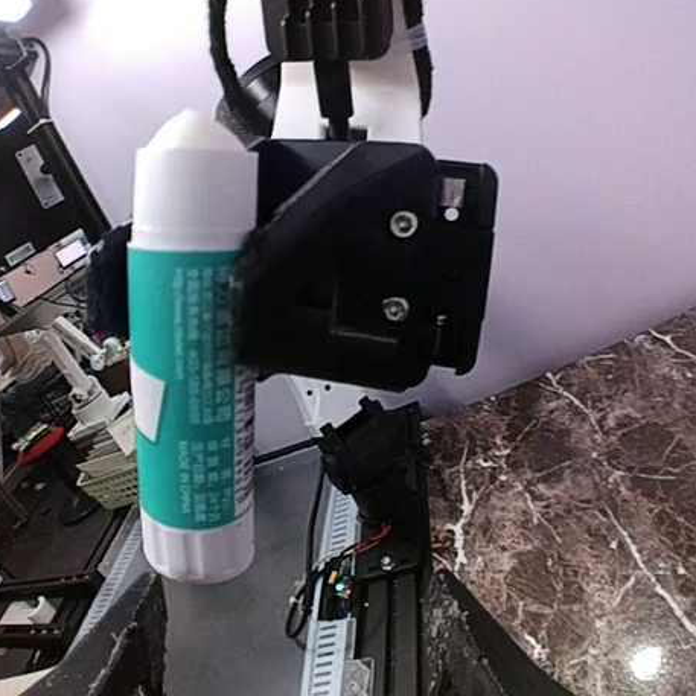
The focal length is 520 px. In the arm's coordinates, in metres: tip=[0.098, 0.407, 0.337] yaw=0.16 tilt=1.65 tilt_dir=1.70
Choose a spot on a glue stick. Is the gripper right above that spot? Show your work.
Glue stick: pixel (194, 217)
Where the gripper would land: (295, 596)
Offset right in the picture: about 0.016 m (measured parallel to the ground, though from here the point appears left of the landing spot)
Offset up in the picture: about 0.007 m
Picture right, in the arm's axes = (cos(yaw), sin(yaw)) = (cos(0.16), sin(0.16)) = (0.987, 0.159)
Picture up, in the arm's axes = (-sin(yaw), cos(yaw)) = (-0.159, 0.987)
Move = offset right * picture right + offset up * picture up = 0.016 * (0.987, 0.159) + 0.007 * (-0.159, 0.987) = (0.015, 0.009) m
Target = tip + move = (0.098, 0.407) + (0.015, 0.009) = (0.113, 0.416) m
Distance to move = sqrt(0.015^2 + 0.009^2) = 0.017 m
Lined up (within 0.02 m)? 0.017 < 0.02, so yes
